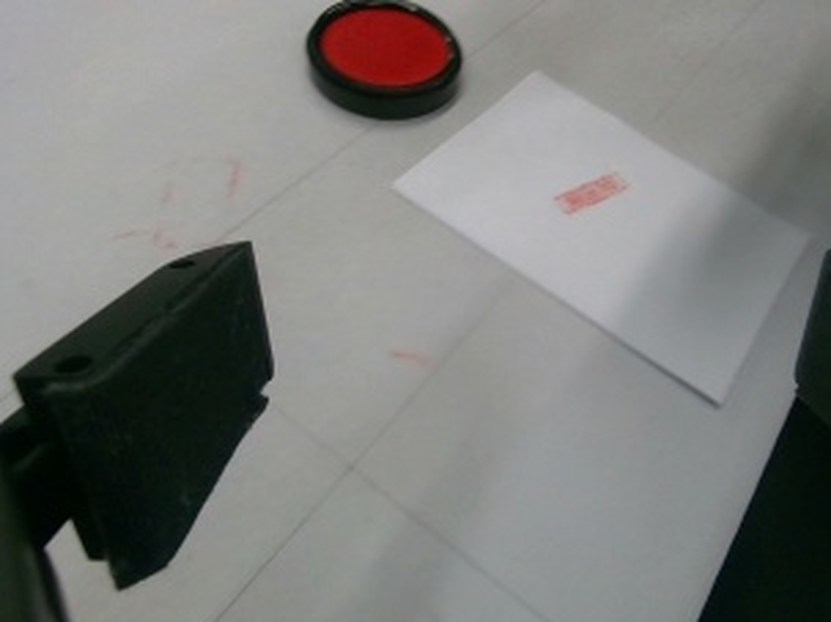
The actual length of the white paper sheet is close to 14.8cm.
